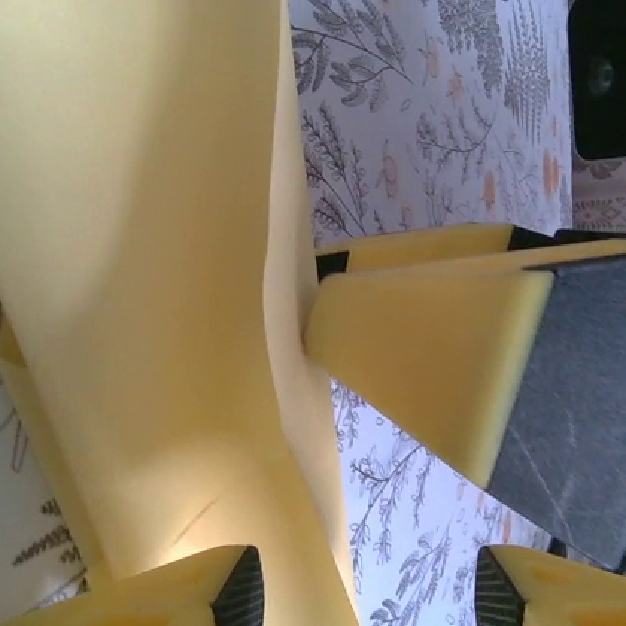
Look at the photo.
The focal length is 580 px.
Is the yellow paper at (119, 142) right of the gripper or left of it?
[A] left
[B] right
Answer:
A
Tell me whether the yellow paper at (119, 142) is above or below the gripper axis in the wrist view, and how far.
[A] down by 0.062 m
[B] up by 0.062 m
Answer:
B
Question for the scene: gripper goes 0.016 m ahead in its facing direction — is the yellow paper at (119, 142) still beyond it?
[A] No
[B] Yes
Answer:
B
